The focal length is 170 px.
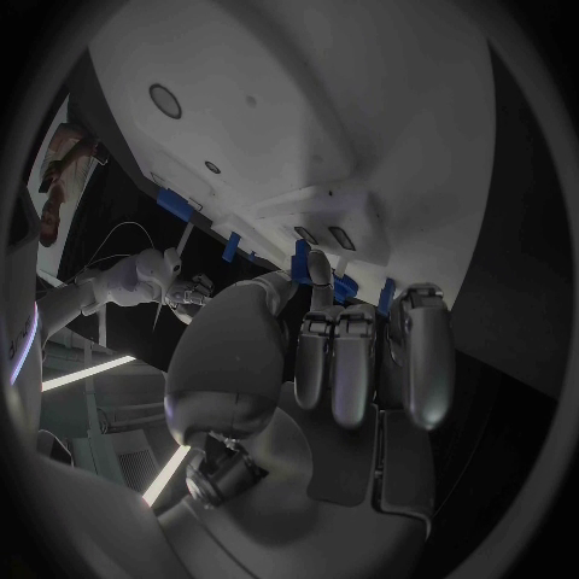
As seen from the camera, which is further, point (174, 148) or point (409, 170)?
point (174, 148)

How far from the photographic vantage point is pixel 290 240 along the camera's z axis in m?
0.165

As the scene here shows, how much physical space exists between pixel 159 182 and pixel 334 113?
19.3 cm

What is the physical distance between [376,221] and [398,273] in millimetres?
59

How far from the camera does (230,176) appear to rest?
99 millimetres

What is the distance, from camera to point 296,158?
6.1 cm

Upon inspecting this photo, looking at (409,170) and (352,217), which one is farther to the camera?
(352,217)

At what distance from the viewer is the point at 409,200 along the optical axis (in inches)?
2.23

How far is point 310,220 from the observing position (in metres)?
0.105

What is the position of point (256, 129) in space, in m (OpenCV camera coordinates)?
(-0.015, -0.053, 0.054)

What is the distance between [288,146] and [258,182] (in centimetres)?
4.1

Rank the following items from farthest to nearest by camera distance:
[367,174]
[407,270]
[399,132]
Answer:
[407,270] > [367,174] > [399,132]

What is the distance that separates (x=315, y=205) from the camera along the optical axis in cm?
9.4

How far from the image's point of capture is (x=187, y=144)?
7.9 centimetres

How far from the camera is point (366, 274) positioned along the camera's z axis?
16.0 centimetres

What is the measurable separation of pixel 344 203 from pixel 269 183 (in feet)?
0.144

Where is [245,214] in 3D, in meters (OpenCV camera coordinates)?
(-0.057, -0.074, 0.186)

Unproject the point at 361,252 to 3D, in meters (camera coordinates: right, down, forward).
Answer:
(0.047, -0.021, 0.106)

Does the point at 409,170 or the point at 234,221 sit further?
the point at 234,221

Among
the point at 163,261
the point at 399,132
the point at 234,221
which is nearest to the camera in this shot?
the point at 399,132

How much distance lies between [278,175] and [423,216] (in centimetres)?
7.3

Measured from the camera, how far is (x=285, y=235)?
0.159 meters

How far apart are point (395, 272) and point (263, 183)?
11.2cm
